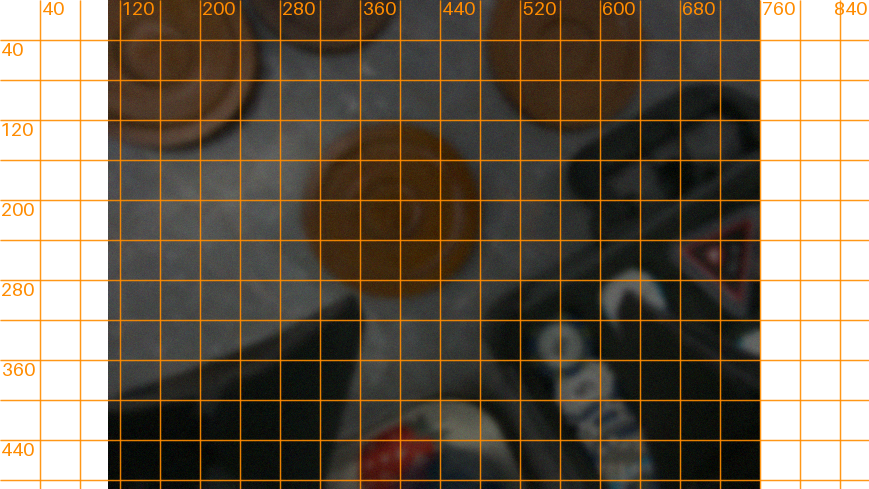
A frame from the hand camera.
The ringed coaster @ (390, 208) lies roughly 6 in from the fingertips.
